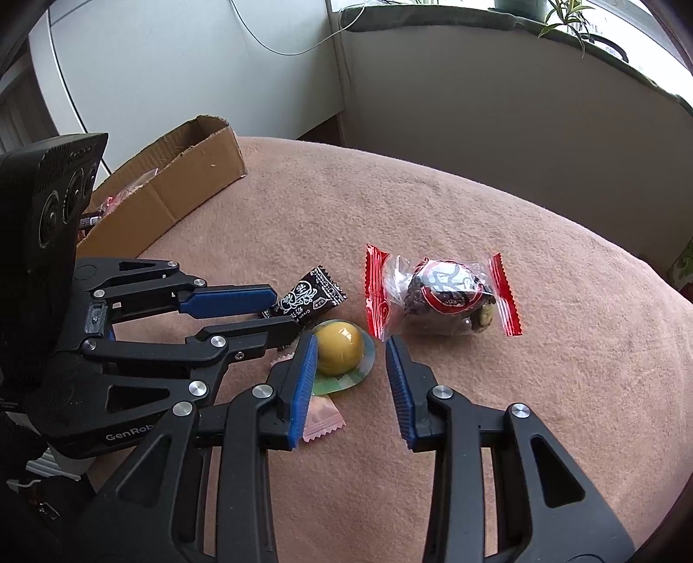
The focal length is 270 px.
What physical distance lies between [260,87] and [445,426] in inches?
24.19

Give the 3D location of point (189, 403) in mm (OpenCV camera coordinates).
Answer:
(-50, 41, 66)

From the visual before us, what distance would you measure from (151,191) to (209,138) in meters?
0.077

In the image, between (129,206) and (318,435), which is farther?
(129,206)

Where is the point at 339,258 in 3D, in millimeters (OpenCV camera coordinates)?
(-6, -10, 179)

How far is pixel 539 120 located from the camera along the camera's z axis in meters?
0.392

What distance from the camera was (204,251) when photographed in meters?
0.204

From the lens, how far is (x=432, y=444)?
0.065 metres

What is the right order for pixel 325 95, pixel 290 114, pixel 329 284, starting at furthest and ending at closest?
pixel 325 95 > pixel 290 114 > pixel 329 284

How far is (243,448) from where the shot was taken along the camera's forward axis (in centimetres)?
5.3

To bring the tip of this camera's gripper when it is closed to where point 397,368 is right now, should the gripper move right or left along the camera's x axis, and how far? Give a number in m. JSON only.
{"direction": "right", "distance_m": 0.017}

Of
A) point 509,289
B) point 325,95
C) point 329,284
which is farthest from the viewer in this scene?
point 325,95

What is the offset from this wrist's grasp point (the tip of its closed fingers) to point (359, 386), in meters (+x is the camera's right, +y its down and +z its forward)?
(0.004, 0.021, -0.001)

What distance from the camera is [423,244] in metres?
0.176

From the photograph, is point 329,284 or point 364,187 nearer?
point 329,284

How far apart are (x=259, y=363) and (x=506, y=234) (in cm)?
18.9

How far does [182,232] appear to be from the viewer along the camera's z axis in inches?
8.96

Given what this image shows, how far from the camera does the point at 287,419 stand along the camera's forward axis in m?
0.071

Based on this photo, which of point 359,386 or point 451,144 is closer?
point 359,386

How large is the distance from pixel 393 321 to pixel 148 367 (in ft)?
0.379

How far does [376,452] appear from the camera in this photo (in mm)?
106

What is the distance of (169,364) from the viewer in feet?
0.277

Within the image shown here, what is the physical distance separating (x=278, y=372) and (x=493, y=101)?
636mm

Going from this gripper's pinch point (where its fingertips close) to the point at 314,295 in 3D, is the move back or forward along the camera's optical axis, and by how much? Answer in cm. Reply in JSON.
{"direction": "forward", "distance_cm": 2.2}

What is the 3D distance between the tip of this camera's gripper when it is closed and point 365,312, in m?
0.029

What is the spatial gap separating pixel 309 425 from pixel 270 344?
0.047 metres

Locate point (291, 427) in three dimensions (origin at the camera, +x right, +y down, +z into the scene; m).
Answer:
(-0.017, 0.046, 0.069)
